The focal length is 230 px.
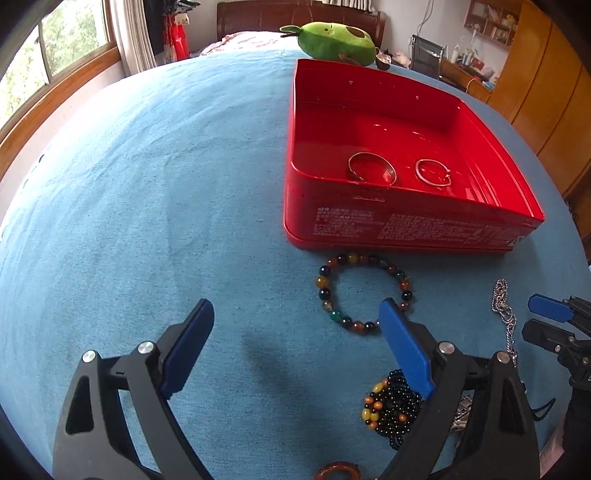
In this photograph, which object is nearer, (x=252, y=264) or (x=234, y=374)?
(x=234, y=374)

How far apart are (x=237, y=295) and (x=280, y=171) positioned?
0.116 m

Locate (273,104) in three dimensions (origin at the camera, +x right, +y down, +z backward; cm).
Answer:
(-3.1, -18.3, -26.0)

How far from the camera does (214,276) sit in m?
0.145

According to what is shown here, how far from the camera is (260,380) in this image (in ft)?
0.382

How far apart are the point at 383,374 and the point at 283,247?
0.111 metres

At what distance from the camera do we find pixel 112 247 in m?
0.148

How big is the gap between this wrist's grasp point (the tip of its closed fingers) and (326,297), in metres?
0.022

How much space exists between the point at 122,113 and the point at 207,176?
30.8 cm

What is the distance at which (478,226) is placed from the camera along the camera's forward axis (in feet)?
0.417

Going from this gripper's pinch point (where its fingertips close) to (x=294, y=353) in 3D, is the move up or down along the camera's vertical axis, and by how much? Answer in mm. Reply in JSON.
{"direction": "down", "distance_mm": 32}

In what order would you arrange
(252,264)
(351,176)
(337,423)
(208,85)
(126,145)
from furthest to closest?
1. (208,85)
2. (126,145)
3. (351,176)
4. (252,264)
5. (337,423)

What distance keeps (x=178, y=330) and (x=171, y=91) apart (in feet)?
1.395

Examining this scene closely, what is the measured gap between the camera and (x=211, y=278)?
14.4 cm

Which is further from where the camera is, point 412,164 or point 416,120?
point 416,120

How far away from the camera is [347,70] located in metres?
0.223

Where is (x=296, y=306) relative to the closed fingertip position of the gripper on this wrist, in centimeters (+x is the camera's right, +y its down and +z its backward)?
(0.0, 0.5, -1.0)

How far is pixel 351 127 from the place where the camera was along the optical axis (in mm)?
245

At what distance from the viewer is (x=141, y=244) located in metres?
0.152

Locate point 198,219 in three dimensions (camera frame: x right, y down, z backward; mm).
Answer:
(-77, -19, -166)

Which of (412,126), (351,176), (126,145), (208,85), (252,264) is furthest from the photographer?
(208,85)

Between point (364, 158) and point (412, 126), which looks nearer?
point (364, 158)

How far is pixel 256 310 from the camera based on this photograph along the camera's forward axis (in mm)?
137

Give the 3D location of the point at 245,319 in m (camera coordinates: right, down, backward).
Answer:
(-0.031, 0.047, -0.134)

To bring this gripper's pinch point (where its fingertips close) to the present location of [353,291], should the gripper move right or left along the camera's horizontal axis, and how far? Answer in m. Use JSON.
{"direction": "right", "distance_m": 0.039}

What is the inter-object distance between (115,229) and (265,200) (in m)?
0.141
